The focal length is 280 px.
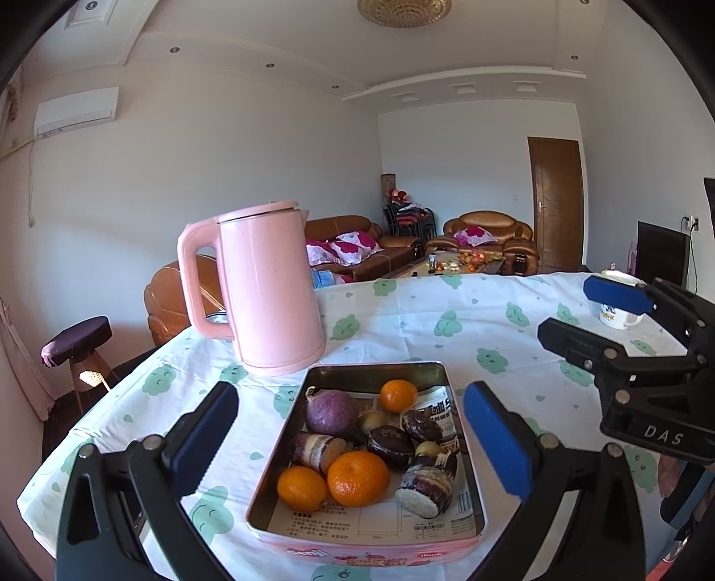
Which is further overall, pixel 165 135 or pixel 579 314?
pixel 165 135

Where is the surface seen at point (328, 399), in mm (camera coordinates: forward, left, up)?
(232, 19, -83)

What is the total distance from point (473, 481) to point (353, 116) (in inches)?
185.16

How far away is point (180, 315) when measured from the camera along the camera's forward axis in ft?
4.443

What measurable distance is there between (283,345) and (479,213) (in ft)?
13.019

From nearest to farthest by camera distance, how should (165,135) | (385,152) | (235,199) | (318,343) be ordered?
(318,343) → (165,135) → (235,199) → (385,152)

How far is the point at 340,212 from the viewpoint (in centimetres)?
369.8

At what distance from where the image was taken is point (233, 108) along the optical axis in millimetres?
2112

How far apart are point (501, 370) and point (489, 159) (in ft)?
14.367

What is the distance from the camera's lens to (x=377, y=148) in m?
4.248

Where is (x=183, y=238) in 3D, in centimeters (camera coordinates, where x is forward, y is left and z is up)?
(29.0, 20.8, 8.4)

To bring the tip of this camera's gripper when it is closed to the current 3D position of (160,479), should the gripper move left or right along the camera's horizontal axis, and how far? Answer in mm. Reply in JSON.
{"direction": "left", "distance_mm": 50}

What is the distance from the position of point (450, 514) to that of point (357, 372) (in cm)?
17.9

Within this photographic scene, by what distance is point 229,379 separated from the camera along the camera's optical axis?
35.3cm

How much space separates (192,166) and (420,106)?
3806 millimetres

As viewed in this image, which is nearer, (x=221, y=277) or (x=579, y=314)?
(x=221, y=277)

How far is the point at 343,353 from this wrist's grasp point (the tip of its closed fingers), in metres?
0.275

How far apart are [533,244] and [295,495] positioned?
386.0 cm

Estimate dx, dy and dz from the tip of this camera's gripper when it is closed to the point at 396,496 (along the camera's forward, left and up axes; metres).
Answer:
(0.034, -0.035, -0.107)

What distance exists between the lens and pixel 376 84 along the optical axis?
9.914 ft

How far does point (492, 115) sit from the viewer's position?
3.094m

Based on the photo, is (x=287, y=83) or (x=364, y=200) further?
(x=364, y=200)

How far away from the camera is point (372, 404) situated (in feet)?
0.943

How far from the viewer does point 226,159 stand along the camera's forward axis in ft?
7.316

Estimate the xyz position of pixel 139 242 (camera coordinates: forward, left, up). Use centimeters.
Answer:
(170.6, 172.2, 52.2)

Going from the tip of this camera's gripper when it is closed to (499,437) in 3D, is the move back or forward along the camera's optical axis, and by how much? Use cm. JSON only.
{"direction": "back", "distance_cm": 5.8}

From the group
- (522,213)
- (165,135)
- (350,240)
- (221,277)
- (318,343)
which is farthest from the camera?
(522,213)
